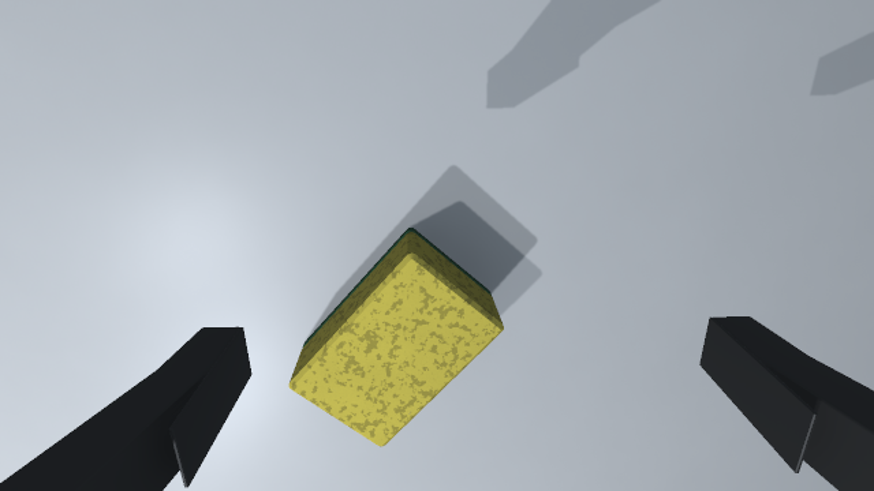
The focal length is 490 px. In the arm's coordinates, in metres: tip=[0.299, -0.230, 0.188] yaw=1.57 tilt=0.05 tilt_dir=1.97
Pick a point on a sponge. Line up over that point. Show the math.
Sponge: at (396, 340)
Where the gripper would land: (439, 204)
Error right in the picture ≈ -0.023 m
Error up in the picture ≈ -0.052 m
Picture right, in the arm's axes = (cos(yaw), sin(yaw)) = (cos(1.57), sin(1.57)) = (0.001, 1.000)
Picture up, in the arm's axes = (-sin(yaw), cos(yaw)) = (-1.000, 0.001)
Move = error right × picture right + error up × picture up = -0.023 × (0.001, 1.000) + (-0.052) × (-1.000, 0.001) = (0.052, -0.023) m
Target = tip + move = (0.299, -0.230) + (0.052, -0.023) = (0.351, -0.253) m
Length of the move = √(0.052² + (-0.023)²) = 0.057 m
Lined up before moving (within 0.02 m)? 0.057 ≥ 0.02, so no
